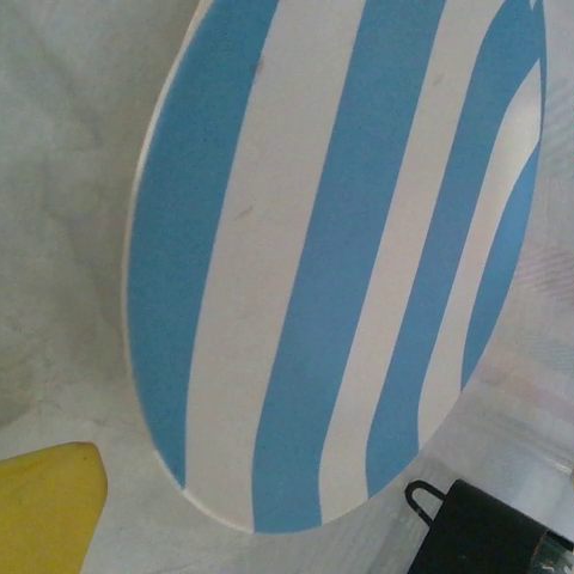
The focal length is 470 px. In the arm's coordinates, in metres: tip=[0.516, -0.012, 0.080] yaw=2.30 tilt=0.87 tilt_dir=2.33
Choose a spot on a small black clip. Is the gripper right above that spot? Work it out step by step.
Small black clip: at (486, 533)
Where the gripper would land: (205, 381)
Gap right in the image ~ 0.120 m
Gap up in the image ~ -0.143 m
Image right, in the arm's axes = (cos(yaw), sin(yaw)) = (cos(2.30), sin(2.30)) = (-0.666, 0.746)
Image up, in the arm's axes = (-sin(yaw), cos(yaw)) = (-0.746, -0.666)
Move = gap right * image right + gap up * image up = 0.120 * (-0.666, 0.746) + (-0.143) * (-0.746, -0.666) = (0.027, 0.185) m
Target = tip + move = (0.516, -0.012) + (0.027, 0.185) = (0.543, 0.173) m
Length of the move = sqrt(0.027**2 + 0.185**2) = 0.187 m
Lined up (within 0.02 m)? 0.187 >= 0.02, so no
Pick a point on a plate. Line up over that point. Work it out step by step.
Plate: at (342, 239)
Where the gripper would land: (205, 381)
Gap right in the image ~ 0.052 m
Gap up in the image ~ 0.024 m
Image right, in the arm's axes = (cos(yaw), sin(yaw)) = (cos(2.30), sin(2.30)) = (-0.666, 0.746)
Image up, in the arm's axes = (-sin(yaw), cos(yaw)) = (-0.746, -0.666)
Move = gap right * image right + gap up * image up = 0.052 * (-0.666, 0.746) + 0.024 * (-0.746, -0.666) = (-0.053, 0.023) m
Target = tip + move = (0.516, -0.012) + (-0.053, 0.023) = (0.463, 0.011) m
Length of the move = sqrt((-0.053)**2 + 0.023**2) = 0.058 m
Lined up to begin with (within 0.02 m)? 0.058 >= 0.02, so no
